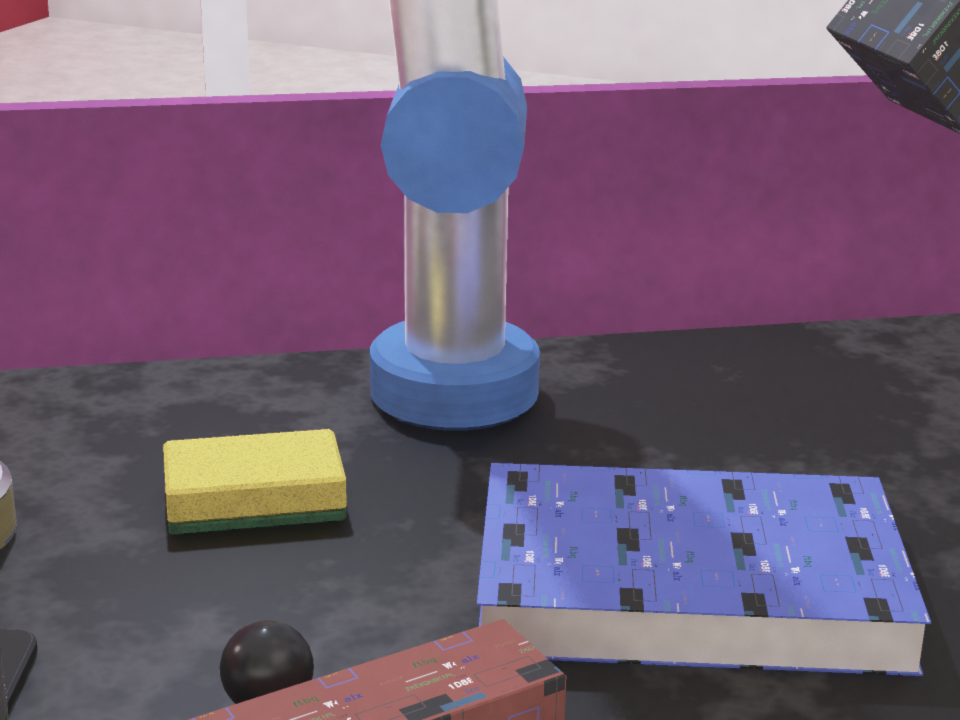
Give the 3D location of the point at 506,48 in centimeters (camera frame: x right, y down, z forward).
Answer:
(7.1, -84.0, 443.2)

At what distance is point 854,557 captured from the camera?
0.775m

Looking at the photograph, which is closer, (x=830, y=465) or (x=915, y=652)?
(x=915, y=652)

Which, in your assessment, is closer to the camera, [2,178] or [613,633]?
[613,633]

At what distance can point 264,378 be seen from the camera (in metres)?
1.019

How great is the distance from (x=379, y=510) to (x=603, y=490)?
12.2 centimetres

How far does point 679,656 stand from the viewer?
74.1cm

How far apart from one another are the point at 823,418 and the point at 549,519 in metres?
0.248

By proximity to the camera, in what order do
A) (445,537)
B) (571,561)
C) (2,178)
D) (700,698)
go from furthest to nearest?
1. (2,178)
2. (445,537)
3. (571,561)
4. (700,698)

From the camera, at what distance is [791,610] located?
732mm

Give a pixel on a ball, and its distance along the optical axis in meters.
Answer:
(264, 660), 0.682 meters

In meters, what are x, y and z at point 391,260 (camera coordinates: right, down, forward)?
(-0.066, -0.074, 1.228)

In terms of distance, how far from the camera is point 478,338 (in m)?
0.955

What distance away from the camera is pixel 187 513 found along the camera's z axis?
837 millimetres

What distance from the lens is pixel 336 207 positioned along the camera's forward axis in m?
1.204

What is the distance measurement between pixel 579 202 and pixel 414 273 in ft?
1.042

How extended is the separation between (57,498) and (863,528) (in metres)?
0.418

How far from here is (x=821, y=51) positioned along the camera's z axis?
411.2cm
